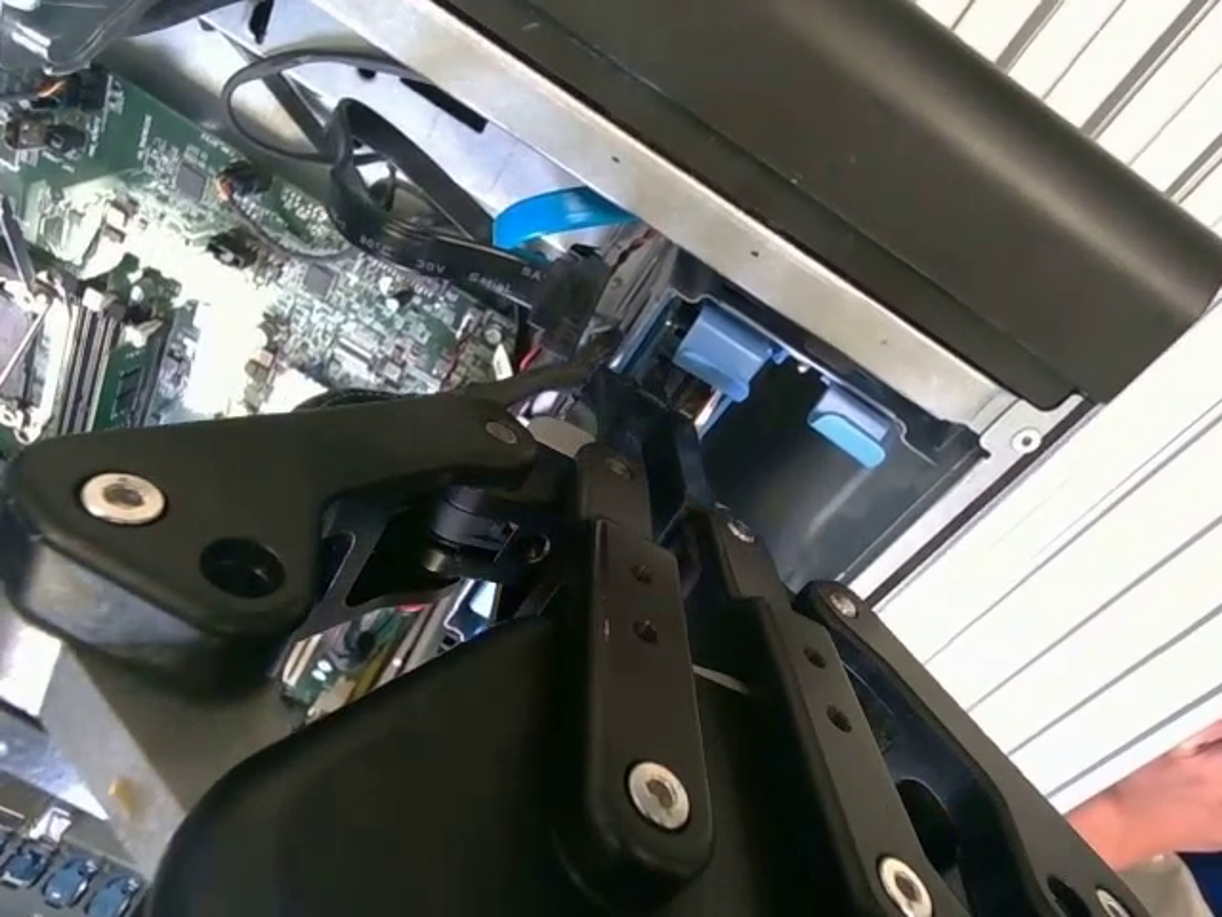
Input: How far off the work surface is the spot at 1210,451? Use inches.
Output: ~0.0 in.
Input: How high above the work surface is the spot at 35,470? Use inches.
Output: ~9.6 in.
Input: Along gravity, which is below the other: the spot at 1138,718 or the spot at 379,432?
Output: The spot at 1138,718.
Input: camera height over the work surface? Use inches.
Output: ~11.5 in.
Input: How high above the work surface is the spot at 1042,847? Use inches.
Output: ~9.3 in.
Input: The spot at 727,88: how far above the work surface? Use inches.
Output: ~6.3 in.
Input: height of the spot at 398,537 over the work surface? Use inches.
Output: ~8.3 in.
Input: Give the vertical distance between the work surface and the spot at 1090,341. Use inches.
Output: ~6.4 in.
